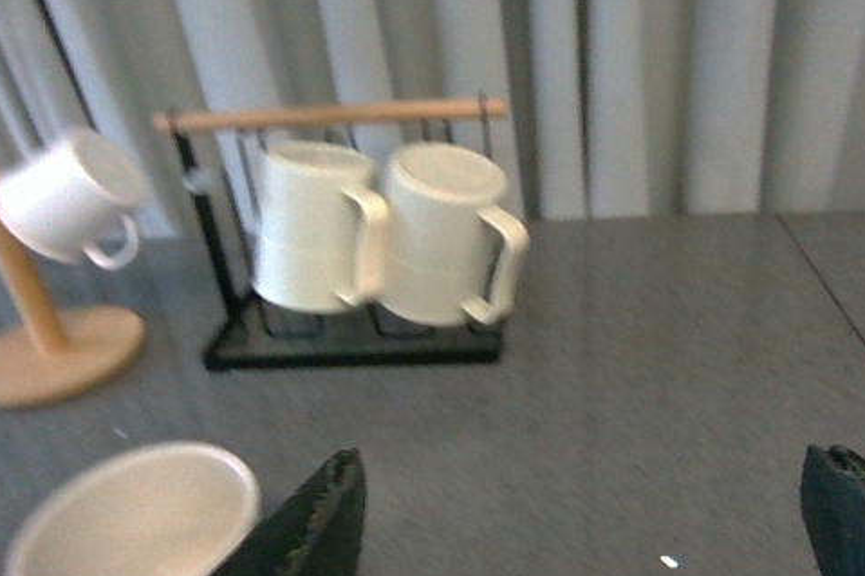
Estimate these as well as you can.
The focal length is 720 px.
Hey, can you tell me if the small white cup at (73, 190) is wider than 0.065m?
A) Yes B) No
A)

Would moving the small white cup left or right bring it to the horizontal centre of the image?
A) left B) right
B)

